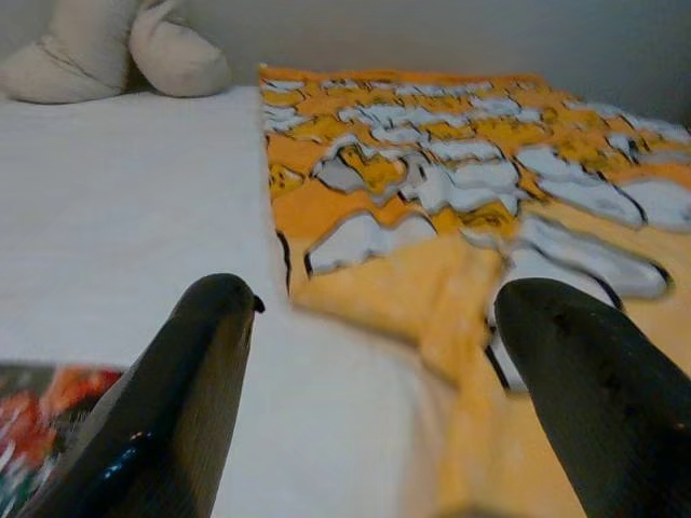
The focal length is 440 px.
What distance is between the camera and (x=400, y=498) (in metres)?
0.222

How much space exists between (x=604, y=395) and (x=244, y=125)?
2.616 ft

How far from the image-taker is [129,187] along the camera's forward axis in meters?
0.564

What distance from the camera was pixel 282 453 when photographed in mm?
245

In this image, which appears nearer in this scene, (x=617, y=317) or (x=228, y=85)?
(x=617, y=317)

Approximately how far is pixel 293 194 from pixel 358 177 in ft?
0.290

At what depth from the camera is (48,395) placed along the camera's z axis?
0.265 metres

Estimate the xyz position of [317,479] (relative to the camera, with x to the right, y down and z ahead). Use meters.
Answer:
(-0.014, 0.119, 0.232)

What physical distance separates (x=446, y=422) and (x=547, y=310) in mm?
196

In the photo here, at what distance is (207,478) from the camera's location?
7.2cm

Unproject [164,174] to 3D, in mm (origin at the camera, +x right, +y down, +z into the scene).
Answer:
(-246, -110, 601)

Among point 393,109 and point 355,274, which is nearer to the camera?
point 355,274

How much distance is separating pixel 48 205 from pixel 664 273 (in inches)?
24.01

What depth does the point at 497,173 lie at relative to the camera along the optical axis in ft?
1.931

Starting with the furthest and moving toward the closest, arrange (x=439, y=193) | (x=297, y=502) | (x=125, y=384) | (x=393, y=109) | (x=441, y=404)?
1. (x=393, y=109)
2. (x=439, y=193)
3. (x=441, y=404)
4. (x=297, y=502)
5. (x=125, y=384)

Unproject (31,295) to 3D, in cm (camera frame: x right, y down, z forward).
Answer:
(-26.3, 3.4, 36.9)

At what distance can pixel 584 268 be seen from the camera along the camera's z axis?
30.3cm

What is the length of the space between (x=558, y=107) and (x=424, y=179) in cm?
53.7

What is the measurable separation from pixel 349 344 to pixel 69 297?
24.0cm

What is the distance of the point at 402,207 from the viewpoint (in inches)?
18.53

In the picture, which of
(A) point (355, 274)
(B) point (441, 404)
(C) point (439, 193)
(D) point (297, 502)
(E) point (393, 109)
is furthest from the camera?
(E) point (393, 109)

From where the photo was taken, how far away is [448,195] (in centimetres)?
51.2

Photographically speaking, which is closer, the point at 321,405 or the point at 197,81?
the point at 321,405
